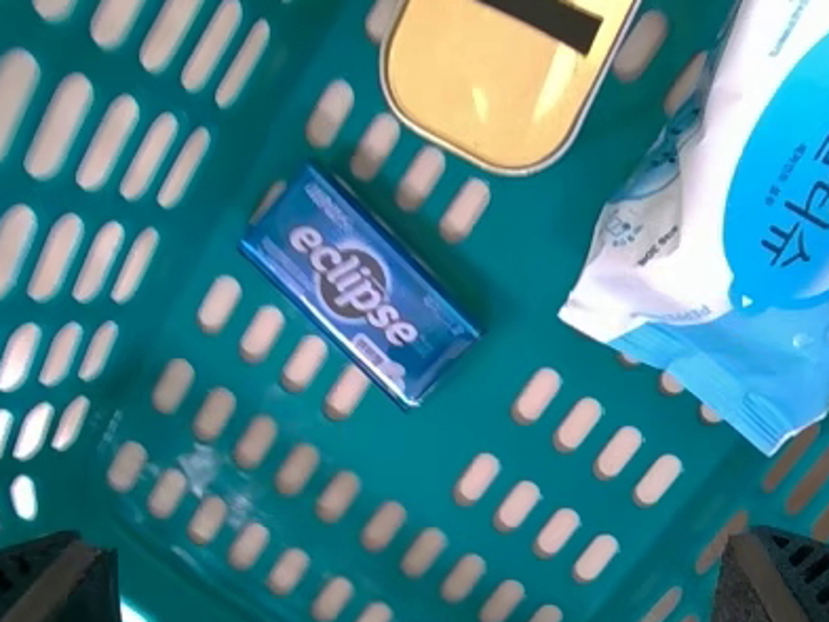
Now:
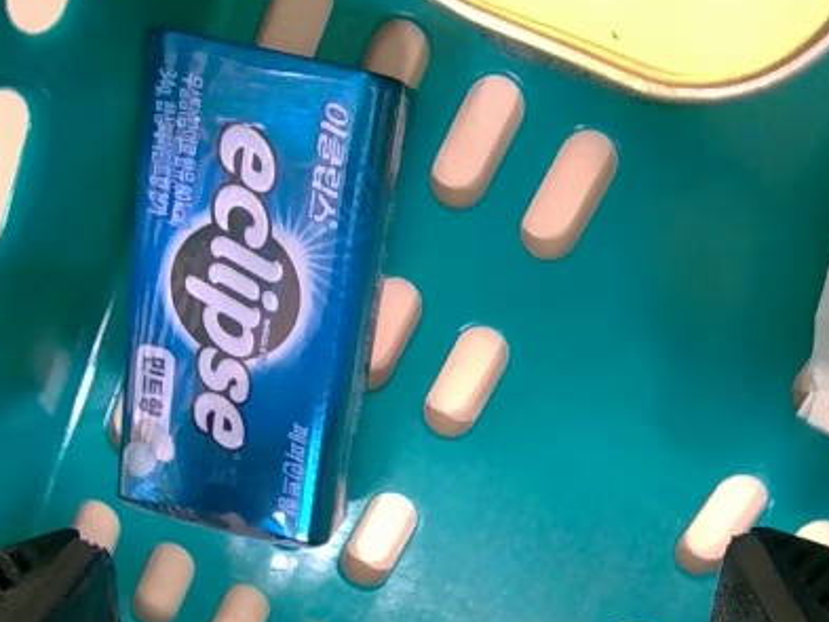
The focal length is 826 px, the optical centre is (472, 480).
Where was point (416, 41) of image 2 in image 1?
[393, 125]
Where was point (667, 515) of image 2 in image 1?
[505, 391]
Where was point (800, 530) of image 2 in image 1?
[577, 402]
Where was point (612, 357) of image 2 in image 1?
[482, 298]
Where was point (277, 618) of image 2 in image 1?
[280, 436]
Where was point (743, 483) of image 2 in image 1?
[548, 374]
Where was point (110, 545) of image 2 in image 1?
[185, 387]
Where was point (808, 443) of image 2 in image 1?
[582, 353]
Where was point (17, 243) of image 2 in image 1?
[184, 200]
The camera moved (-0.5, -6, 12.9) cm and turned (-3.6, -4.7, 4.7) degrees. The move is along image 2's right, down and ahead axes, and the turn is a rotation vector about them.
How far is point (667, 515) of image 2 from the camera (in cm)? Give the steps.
Same point in image 1: (505, 391)
Lens distortion: small
Corrected for the turn = (505, 391) rotated by (3.6, 4.7, -4.7) degrees = (564, 332)
Parallax in y = 332 - 515 = -183 px
Pixels from centre = 332 - 480 = -148 px
Depth = (focal length · move down - pixels from centre · move ahead) / parallax = (826 · (-6) - (-148) · 12.9) / (-183) = (-4956 - (-1909.2)) / (-183) = -3046.8 / (-183) = 16.6 cm
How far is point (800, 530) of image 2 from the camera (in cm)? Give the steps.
Same point in image 1: (577, 402)
Lens distortion: small
Corrected for the turn = (577, 402) rotated by (3.6, 4.7, -4.7) degrees = (639, 336)
Parallax in y = 336 - 530 = -194 px
Pixels from centre = 336 - 480 = -144 px
Depth = (focal length · move down - pixels from centre · move ahead) / parallax = (826 · (-6) - (-144) · 12.9) / (-194) = (-4956 - (-1857.6)) / (-194) = -3098.4 / (-194) = 16.0 cm
